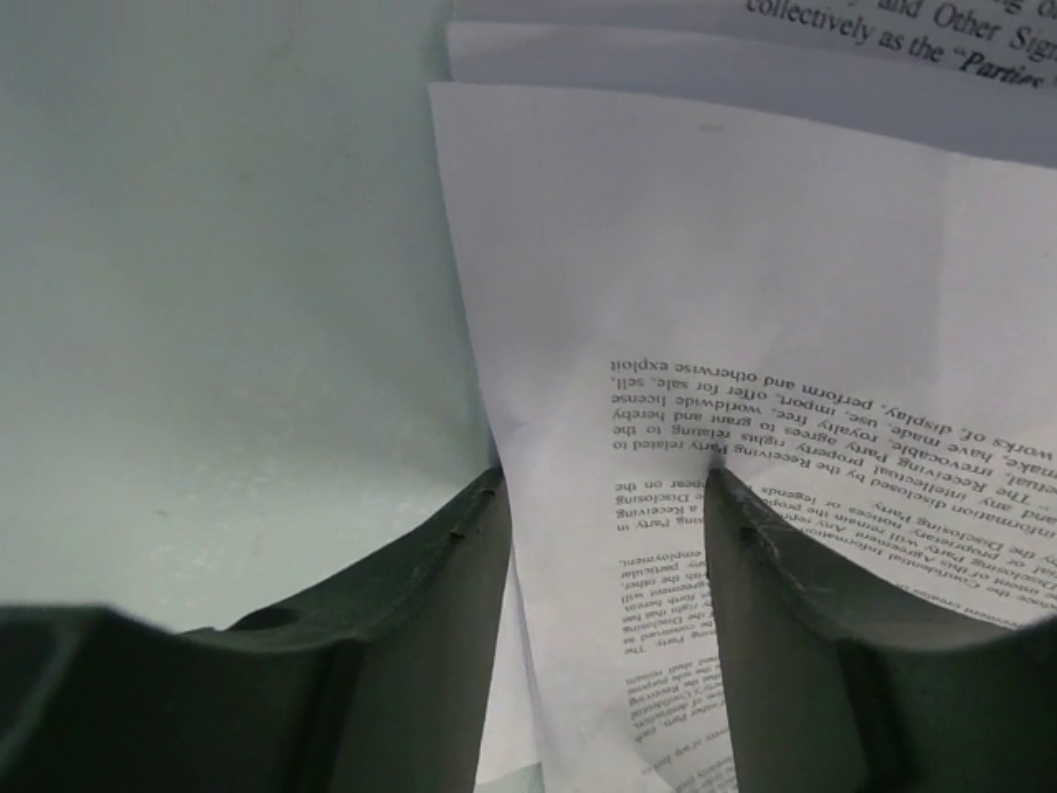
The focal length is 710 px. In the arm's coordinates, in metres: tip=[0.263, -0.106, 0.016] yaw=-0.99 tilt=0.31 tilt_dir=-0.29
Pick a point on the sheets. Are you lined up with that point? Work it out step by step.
Sheets: at (636, 546)
Where the gripper would land: (605, 483)
Offset right in the picture ≈ 0.007 m
Offset up in the picture ≈ -0.022 m
Picture right, in the arm's axes = (cos(yaw), sin(yaw)) = (cos(-0.99), sin(-0.99)) = (0.549, -0.836)
Picture up, in the arm's axes = (-sin(yaw), cos(yaw)) = (0.836, 0.549)
Move = offset right × picture right + offset up × picture up = 0.007 × (0.549, -0.836) + (-0.022) × (0.836, 0.549) = (-0.015, -0.018) m
Target = tip + move = (0.263, -0.106) + (-0.015, -0.018) = (0.248, -0.124) m
Length of the move = √((-0.015)² + (-0.018)²) = 0.023 m
Lined up (within 0.02 m)? 0.023 ≥ 0.02, so no
